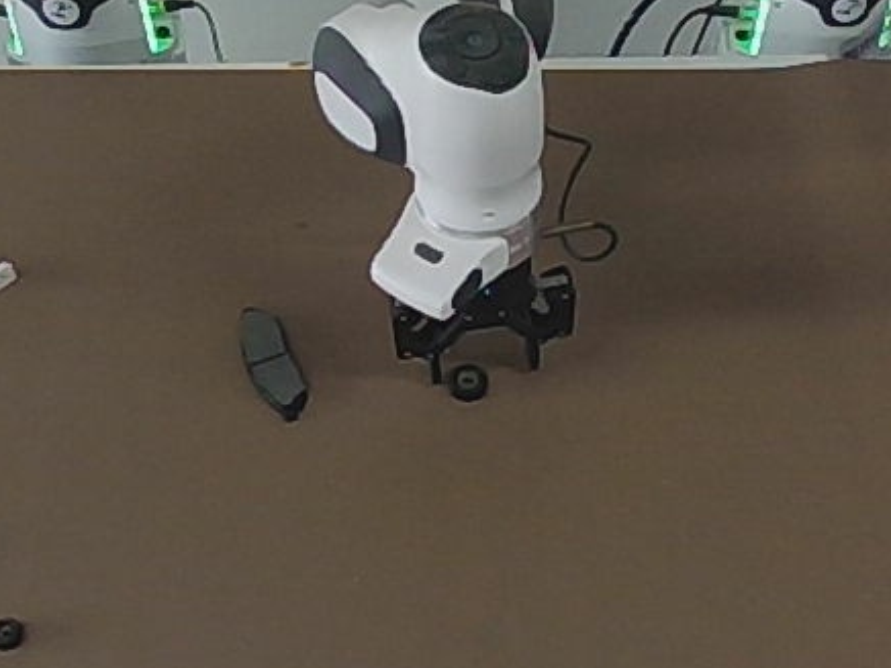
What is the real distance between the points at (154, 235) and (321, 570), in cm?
35.9
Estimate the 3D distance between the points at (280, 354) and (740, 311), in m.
0.393
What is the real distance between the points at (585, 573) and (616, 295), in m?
0.259
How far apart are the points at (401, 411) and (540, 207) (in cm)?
24.9
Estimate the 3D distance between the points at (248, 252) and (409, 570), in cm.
33.6
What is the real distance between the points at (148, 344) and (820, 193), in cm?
61.7
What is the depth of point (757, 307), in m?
1.081
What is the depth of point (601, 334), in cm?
106.3
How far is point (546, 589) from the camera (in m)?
0.926
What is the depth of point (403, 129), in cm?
81.1
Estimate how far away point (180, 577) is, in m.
0.924
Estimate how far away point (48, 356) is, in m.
1.037
